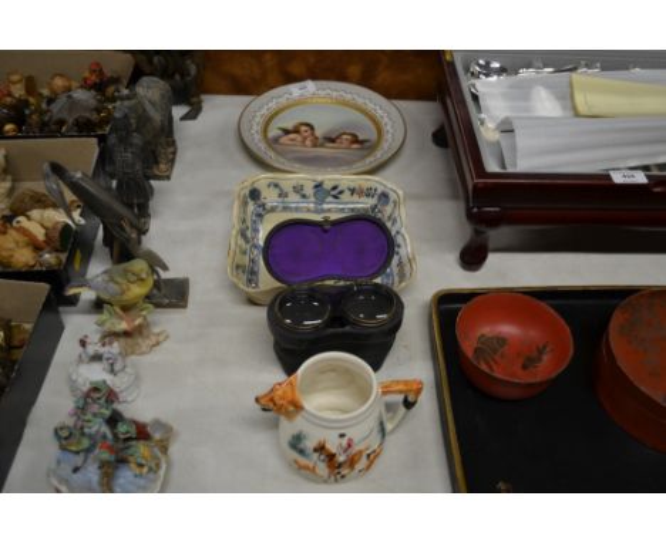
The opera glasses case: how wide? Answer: around 14.1 centimetres
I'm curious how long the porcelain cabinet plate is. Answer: around 22.5 centimetres
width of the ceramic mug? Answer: around 14.9 centimetres
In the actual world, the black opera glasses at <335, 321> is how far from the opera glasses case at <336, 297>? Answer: around 2.6 centimetres
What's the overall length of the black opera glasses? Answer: around 14.0 centimetres
